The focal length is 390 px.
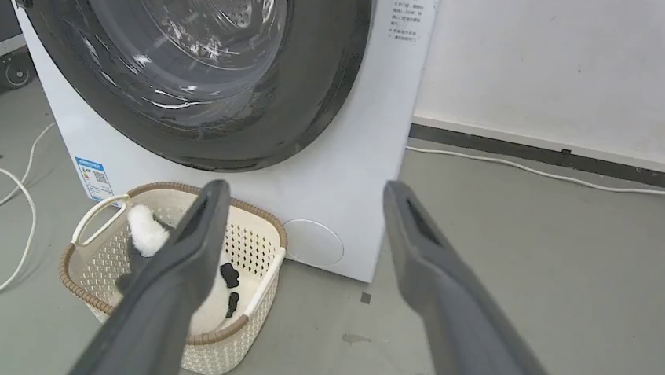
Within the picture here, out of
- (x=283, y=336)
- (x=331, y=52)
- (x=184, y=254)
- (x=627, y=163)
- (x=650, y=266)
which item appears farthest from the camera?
(x=627, y=163)

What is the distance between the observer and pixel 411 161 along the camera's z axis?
3.365ft

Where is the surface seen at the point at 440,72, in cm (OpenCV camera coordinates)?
(26.6, -28.8, 98.0)

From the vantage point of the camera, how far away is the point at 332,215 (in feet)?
1.974

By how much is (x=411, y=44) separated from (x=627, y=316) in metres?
0.651

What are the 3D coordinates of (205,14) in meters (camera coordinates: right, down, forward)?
(-0.170, -0.232, 0.494)

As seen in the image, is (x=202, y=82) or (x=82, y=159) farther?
(x=82, y=159)

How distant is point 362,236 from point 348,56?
1.001 ft

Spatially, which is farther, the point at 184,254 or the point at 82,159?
the point at 82,159

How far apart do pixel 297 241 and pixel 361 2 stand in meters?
0.414

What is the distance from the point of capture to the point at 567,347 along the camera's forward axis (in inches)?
26.26

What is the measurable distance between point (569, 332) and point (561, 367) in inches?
2.90

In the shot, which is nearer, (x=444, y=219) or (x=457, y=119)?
(x=444, y=219)

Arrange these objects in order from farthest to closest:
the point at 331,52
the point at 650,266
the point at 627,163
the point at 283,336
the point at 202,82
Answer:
the point at 627,163 → the point at 650,266 → the point at 283,336 → the point at 202,82 → the point at 331,52

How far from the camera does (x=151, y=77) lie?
541mm

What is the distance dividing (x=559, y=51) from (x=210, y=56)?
770 mm

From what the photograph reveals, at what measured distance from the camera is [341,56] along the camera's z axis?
394 mm

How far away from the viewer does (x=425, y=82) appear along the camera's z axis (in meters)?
1.005

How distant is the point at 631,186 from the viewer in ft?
3.289

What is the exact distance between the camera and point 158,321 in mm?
71

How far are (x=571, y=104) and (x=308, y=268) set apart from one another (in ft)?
2.401

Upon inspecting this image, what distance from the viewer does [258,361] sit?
0.593m

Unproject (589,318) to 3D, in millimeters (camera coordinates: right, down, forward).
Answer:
(442, 226, 710)
